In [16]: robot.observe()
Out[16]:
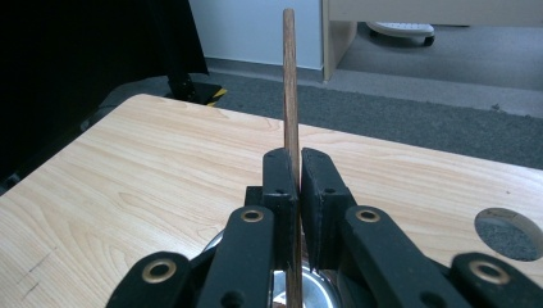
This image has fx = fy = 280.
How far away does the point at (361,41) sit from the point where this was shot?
5.8 feet.

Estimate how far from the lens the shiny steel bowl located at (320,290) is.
0.7 feet.

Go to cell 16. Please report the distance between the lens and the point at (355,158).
1.1 feet.

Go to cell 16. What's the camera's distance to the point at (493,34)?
5.2 feet.

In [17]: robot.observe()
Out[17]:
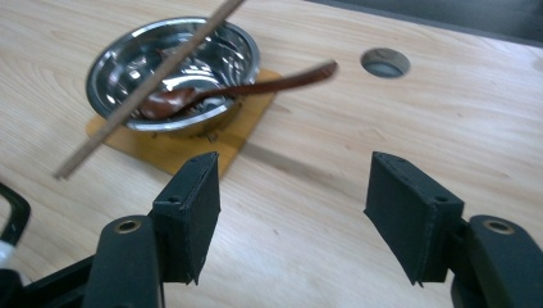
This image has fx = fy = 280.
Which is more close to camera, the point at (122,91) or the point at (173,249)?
The point at (173,249).

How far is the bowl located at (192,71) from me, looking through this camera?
0.9 feet.

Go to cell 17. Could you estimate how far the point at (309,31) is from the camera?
1.1 feet.

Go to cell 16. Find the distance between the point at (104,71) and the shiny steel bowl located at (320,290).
4.6 feet.

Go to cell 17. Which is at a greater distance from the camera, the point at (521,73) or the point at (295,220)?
The point at (521,73).

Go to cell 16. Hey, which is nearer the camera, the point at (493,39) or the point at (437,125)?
The point at (437,125).

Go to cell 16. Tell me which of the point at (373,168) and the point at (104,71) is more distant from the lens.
The point at (104,71).

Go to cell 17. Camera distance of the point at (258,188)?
0.7 feet.

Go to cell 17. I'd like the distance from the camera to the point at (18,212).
0.5 feet.

